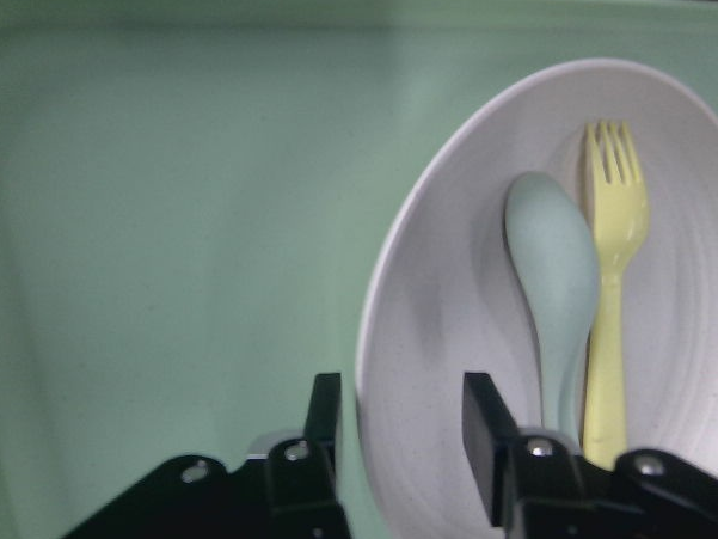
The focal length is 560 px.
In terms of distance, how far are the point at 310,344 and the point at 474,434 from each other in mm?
61

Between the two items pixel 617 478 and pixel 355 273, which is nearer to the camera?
pixel 617 478

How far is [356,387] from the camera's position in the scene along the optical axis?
171 mm

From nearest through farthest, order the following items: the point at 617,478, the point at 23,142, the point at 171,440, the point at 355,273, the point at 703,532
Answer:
the point at 703,532
the point at 617,478
the point at 23,142
the point at 171,440
the point at 355,273

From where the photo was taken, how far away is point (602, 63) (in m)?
0.183

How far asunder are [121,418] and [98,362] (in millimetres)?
17

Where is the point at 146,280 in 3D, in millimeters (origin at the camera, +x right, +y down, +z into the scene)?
(-59, 3, 155)

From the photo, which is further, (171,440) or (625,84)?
(625,84)

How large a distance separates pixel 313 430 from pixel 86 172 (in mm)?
90

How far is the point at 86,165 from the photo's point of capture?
14.7 cm

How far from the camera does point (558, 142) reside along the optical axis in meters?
0.202

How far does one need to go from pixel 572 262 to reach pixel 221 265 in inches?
4.64

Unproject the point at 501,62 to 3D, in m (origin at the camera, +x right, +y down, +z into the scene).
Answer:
(0.051, -0.074, 0.201)

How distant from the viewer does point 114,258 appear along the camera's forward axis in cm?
15.2

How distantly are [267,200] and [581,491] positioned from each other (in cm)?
11.3

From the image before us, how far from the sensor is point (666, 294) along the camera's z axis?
0.786ft

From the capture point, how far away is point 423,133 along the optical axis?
18.9cm

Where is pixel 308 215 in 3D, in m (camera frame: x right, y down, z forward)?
(-0.015, -0.017, 0.173)

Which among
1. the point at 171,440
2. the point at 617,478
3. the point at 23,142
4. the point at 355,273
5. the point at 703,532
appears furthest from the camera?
the point at 355,273

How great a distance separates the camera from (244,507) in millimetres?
107

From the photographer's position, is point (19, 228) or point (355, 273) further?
point (355, 273)

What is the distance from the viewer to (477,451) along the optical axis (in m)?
0.136

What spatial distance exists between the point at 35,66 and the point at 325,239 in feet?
0.294
